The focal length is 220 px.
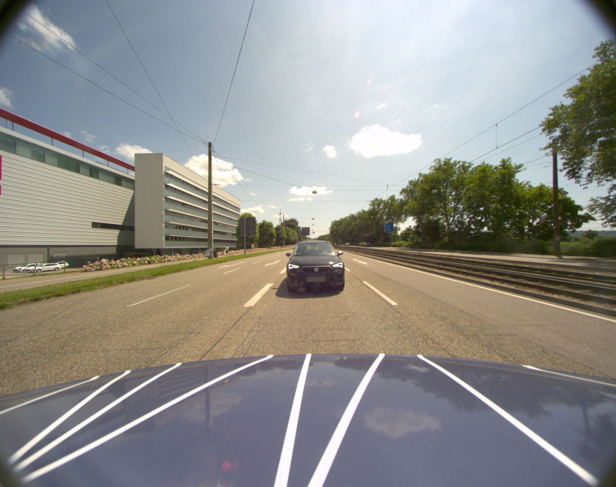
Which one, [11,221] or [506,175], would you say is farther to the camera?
[11,221]

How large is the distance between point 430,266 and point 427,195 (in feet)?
98.0

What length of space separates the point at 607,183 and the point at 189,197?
8064 cm

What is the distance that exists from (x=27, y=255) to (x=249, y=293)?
6380 centimetres

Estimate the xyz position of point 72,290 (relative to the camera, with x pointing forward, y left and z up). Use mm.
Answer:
(7878, 8607, -1626)

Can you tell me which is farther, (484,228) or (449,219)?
(449,219)

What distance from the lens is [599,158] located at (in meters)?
19.7

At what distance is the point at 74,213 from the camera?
50627 millimetres

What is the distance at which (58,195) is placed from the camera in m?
47.5

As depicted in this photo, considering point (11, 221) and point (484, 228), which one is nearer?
point (484, 228)

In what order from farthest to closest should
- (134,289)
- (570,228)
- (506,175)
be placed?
(570,228), (506,175), (134,289)

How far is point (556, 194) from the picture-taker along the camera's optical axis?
26.0 meters

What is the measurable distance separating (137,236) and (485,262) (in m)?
70.6

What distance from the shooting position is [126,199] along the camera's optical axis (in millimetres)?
64234

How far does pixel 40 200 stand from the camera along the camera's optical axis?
44257 mm

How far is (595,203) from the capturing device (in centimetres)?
2023

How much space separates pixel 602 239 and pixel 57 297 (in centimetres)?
3720

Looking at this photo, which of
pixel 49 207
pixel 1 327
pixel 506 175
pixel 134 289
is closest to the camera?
pixel 1 327

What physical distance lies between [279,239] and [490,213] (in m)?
51.8

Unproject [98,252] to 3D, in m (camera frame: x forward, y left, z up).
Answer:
(56.30, 54.85, -1.76)

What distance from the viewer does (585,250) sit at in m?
19.9

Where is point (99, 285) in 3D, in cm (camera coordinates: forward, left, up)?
(867, 842, -160)

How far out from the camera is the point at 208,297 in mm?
7050
